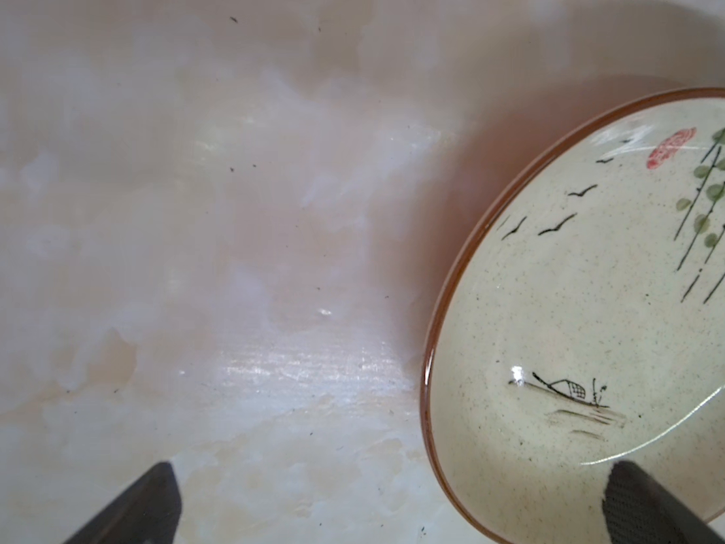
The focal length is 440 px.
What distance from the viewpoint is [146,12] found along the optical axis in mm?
128

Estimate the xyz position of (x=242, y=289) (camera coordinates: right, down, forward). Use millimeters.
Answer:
(-42, 5, 163)

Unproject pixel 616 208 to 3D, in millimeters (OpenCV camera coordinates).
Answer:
(99, -23, 162)

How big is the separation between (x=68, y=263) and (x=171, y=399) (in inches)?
2.27

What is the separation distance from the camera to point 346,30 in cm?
13.5

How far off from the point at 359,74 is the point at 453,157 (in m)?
0.043

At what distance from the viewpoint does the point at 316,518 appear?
0.670ft

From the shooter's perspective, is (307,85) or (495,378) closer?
(307,85)

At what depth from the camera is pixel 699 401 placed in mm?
196

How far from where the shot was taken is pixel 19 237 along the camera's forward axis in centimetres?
14.8

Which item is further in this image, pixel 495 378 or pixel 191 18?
pixel 495 378

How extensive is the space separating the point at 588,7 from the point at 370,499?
0.205 meters

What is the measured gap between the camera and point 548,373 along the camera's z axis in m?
0.186

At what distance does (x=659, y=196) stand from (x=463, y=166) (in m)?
0.080

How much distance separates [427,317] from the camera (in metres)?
0.176

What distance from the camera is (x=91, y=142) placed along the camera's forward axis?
0.140 meters

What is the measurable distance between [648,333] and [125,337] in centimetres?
20.9

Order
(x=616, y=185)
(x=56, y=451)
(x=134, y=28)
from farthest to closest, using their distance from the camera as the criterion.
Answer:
(x=56, y=451) → (x=616, y=185) → (x=134, y=28)

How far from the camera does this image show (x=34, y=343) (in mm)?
161

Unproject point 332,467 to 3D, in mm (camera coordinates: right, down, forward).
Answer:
(-12, 77, 196)

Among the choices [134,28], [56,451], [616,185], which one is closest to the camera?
[134,28]

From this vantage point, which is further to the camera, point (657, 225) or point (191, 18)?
point (657, 225)

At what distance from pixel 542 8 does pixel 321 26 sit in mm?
76
